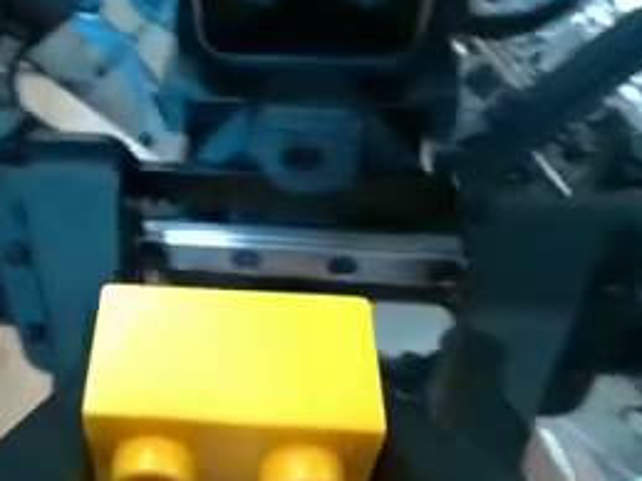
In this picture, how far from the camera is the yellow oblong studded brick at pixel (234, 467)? 87mm
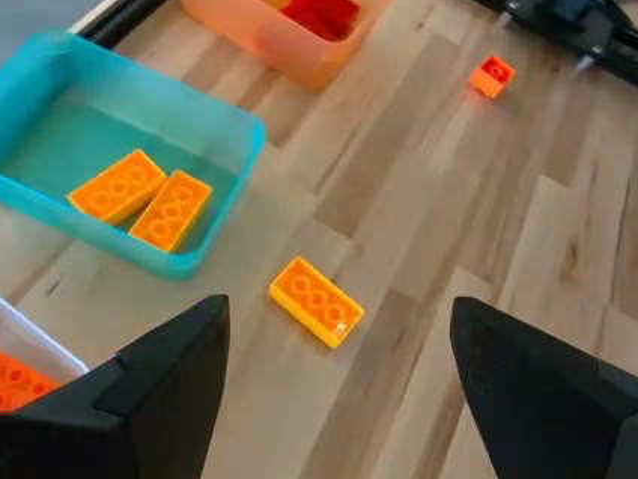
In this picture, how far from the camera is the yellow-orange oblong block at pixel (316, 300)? 358mm
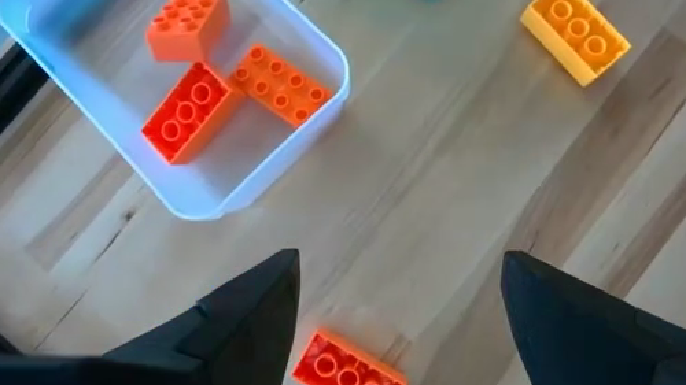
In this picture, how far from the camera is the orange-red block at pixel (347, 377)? 270mm
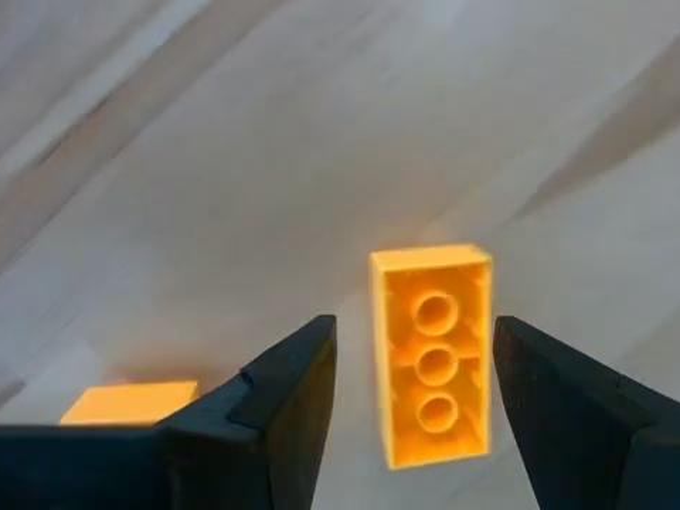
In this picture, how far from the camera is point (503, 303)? 153mm
